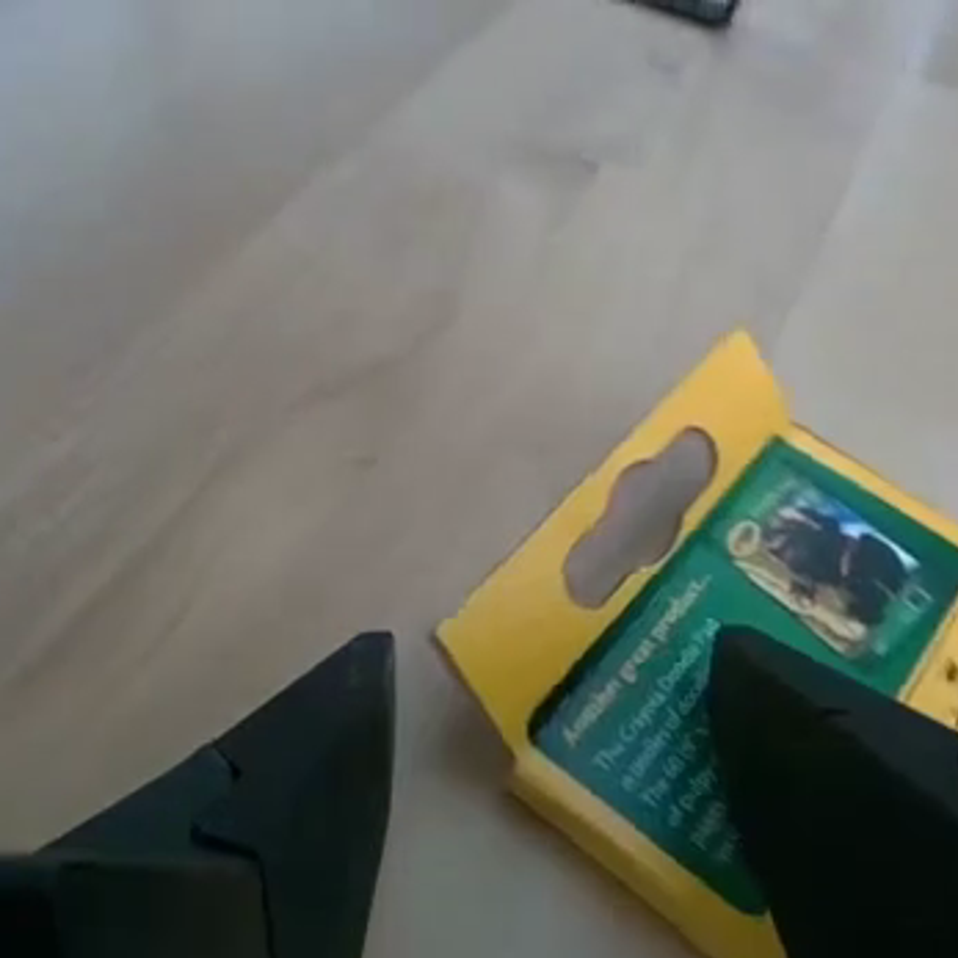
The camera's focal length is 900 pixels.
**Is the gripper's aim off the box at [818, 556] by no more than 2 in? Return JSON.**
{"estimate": true}

